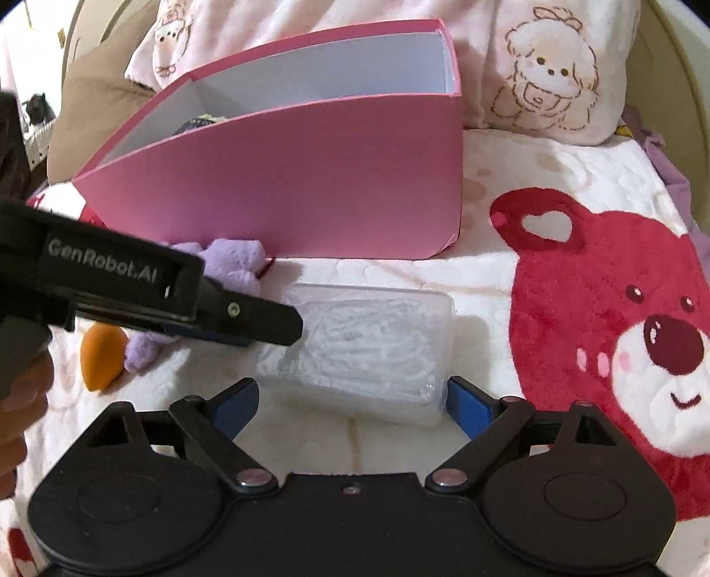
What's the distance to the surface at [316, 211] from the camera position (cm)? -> 17.1 cm
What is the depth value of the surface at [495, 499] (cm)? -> 4.7 cm
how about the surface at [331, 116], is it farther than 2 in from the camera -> yes
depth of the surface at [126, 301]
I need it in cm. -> 6.5 cm
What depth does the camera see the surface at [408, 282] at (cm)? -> 18.4 cm
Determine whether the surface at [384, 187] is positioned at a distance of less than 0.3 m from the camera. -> yes
